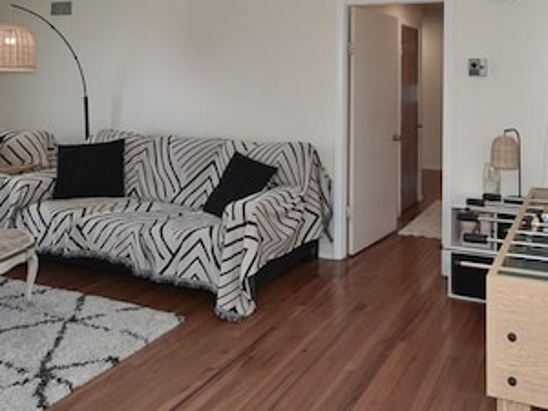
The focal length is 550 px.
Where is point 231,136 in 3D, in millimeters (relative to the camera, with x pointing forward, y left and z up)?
(4871, 346, 612)

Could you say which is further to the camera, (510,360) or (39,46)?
(39,46)

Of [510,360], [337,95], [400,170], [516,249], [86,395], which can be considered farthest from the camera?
[400,170]

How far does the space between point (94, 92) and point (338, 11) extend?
2.67 metres

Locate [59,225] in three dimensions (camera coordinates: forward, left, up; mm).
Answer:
(4287, 1467, -115)

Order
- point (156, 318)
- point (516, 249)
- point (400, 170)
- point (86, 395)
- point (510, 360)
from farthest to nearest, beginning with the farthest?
point (400, 170) → point (156, 318) → point (86, 395) → point (516, 249) → point (510, 360)

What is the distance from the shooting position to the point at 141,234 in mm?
3864

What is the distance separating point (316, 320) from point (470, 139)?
1645mm

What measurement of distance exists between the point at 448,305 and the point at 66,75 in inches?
171

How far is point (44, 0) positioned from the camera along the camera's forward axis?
18.9ft

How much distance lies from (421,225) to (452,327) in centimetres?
240

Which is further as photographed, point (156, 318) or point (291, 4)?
point (291, 4)

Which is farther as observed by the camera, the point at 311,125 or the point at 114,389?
the point at 311,125

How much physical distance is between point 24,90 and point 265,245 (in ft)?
12.6

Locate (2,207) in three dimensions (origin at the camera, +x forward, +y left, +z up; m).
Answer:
(4.60, 1.97, 0.02)

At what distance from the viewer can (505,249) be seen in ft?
5.85

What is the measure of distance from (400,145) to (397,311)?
7.88 ft

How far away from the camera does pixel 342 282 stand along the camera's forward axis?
4.00 meters

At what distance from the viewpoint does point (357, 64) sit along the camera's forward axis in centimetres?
430

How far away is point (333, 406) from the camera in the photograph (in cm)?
249

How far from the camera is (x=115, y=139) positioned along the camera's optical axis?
4.98 metres

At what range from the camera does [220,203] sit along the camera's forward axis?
405cm

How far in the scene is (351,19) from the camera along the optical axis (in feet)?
13.6
